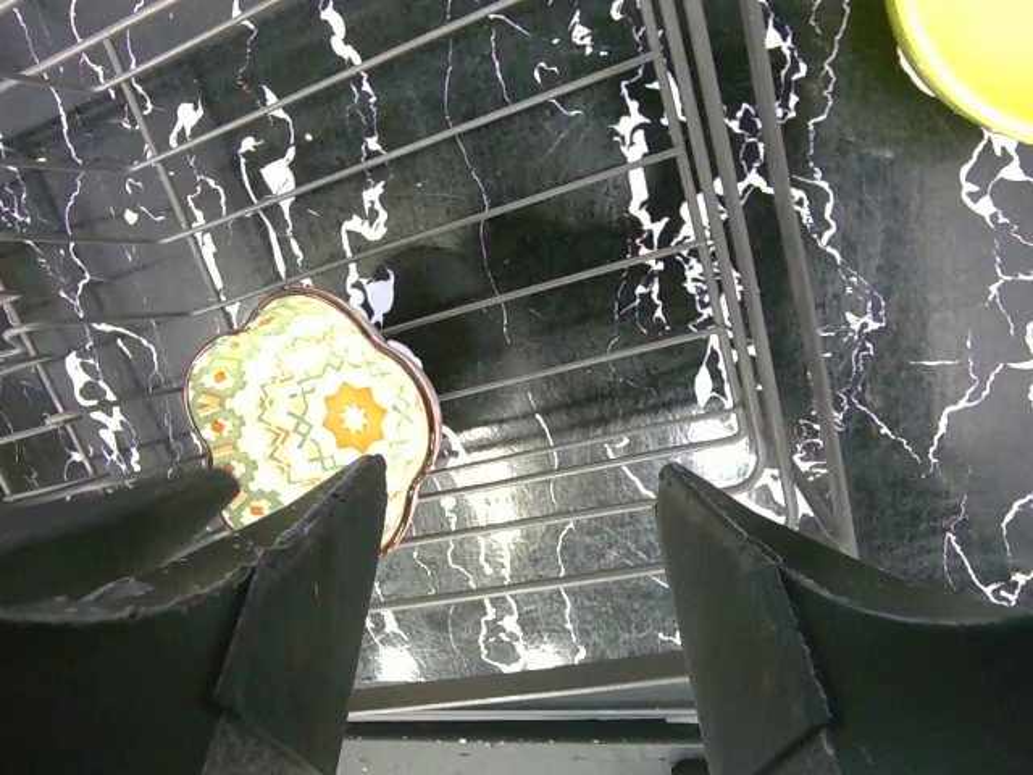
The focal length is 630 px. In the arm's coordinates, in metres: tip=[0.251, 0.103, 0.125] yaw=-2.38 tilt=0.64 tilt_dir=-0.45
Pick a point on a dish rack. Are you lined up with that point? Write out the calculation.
Dish rack: at (715, 246)
Where the gripper would land, going straight down: (591, 365)
Error right in the picture ≈ 0.045 m
Error up in the picture ≈ 0.047 m
Picture right, in the arm's axes = (cos(yaw), sin(yaw)) = (cos(-2.38), sin(-2.38)) = (-0.724, -0.690)
Picture up, in the arm's axes = (-sin(yaw), cos(yaw)) = (0.690, -0.724)
Move = error right * picture right + error up * picture up = 0.045 * (-0.724, -0.690) + 0.047 * (0.690, -0.724) = (0.000, -0.065) m
Target = tip + move = (0.251, 0.103) + (0.000, -0.065) = (0.251, 0.038) m
Length of the move = sqrt(0.000^2 + (-0.065)^2) = 0.065 m
Lined up (within 0.02 m)? 0.065 >= 0.02, so no
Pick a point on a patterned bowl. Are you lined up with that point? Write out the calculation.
Patterned bowl: at (296, 394)
Where the gripper would land, going straight down: (591, 365)
Error right in the picture ≈ -0.113 m
Error up in the picture ≈ -0.008 m
Picture right, in the arm's axes = (cos(yaw), sin(yaw)) = (cos(-2.38), sin(-2.38)) = (-0.724, -0.690)
Picture up, in the arm's axes = (-sin(yaw), cos(yaw)) = (0.690, -0.724)
Move = error right * picture right + error up * picture up = -0.113 * (-0.724, -0.690) + (-0.008) * (0.690, -0.724) = (0.076, 0.084) m
Target = tip + move = (0.251, 0.103) + (0.076, 0.084) = (0.327, 0.187) m
Length of the move = sqrt(0.076^2 + 0.084^2) = 0.113 m
Lined up (within 0.02 m)? 0.113 >= 0.02, so no
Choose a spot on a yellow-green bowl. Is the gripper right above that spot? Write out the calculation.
Yellow-green bowl: at (966, 47)
Where the gripper would land, going straight down: (591, 365)
Error right in the picture ≈ 0.102 m
Error up in the picture ≈ 0.099 m
Picture right, in the arm's axes = (cos(yaw), sin(yaw)) = (cos(-2.38), sin(-2.38)) = (-0.724, -0.690)
Picture up, in the arm's axes = (-sin(yaw), cos(yaw)) = (0.690, -0.724)
Move = error right * picture right + error up * picture up = 0.102 * (-0.724, -0.690) + 0.099 * (0.690, -0.724) = (-0.006, -0.142) m
Target = tip + move = (0.251, 0.103) + (-0.006, -0.142) = (0.245, -0.039) m
Length of the move = sqrt((-0.006)^2 + (-0.142)^2) = 0.142 m
Lined up (within 0.02 m)? 0.142 >= 0.02, so no
